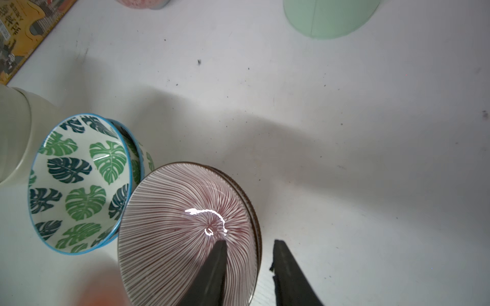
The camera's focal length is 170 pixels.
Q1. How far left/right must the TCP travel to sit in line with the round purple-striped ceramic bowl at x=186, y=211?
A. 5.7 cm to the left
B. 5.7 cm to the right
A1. A

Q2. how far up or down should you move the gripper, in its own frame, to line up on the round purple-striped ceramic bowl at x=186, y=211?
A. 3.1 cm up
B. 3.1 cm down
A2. B

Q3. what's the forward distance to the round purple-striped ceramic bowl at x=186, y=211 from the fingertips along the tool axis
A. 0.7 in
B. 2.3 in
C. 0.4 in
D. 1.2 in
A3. B

